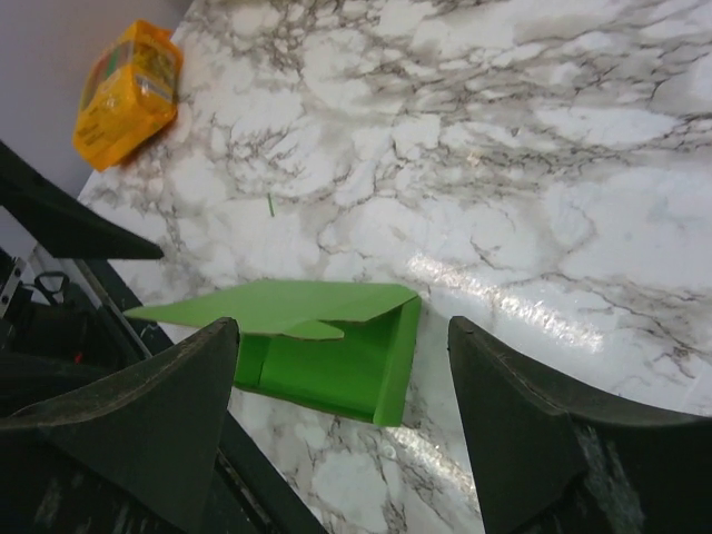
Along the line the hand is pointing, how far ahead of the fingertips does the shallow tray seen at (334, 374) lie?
5.5cm or so.
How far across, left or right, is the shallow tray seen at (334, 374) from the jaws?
Should be 1.0cm left.
